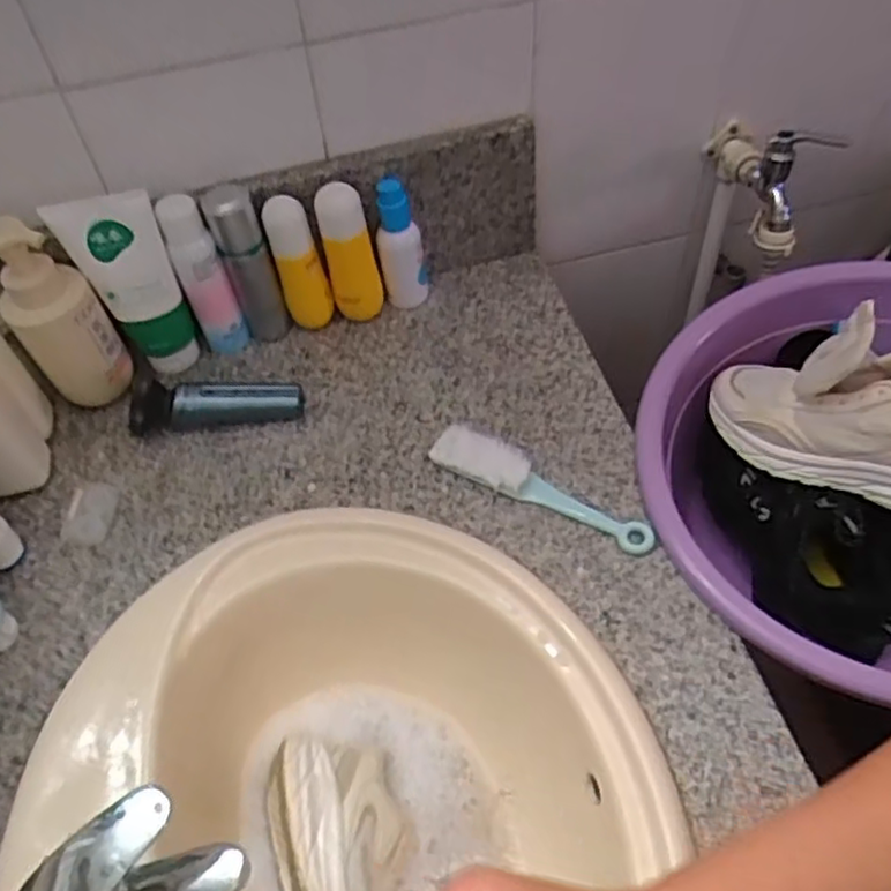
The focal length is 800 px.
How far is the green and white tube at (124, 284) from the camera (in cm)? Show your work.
Edges: (70, 200), (193, 364)
Actual size across the line of sight ≈ 19.0 cm
Size in pixels = √((193 - 70)² + (364 - 200)²) = 205 px
Depth = focal length · actual size / size in pixels = 800 · 19.0 / 205 = 74.1 cm
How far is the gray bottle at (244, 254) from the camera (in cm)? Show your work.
Edges: (217, 185), (279, 339)
Actual size across the line of sight ≈ 16.1 cm
Size in pixels = √((279 - 217)² + (339 - 185)²) = 166 px
Depth = focal length · actual size / size in pixels = 800 · 16.1 / 166 = 77.6 cm
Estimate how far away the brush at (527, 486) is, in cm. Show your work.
Edges: (438, 438), (656, 539)
Actual size across the line of sight ≈ 20.7 cm
Size in pixels = √((656 - 438)² + (539 - 438)²) = 240 px
Depth = focal length · actual size / size in pixels = 800 · 20.7 / 240 = 69.0 cm
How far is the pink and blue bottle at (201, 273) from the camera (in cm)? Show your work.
Edges: (168, 194), (234, 354)
Actual size across the line of sight ≈ 16.6 cm
Size in pixels = √((234 - 168)² + (354 - 194)²) = 173 px
Depth = focal length · actual size / size in pixels = 800 · 16.6 / 173 = 76.8 cm
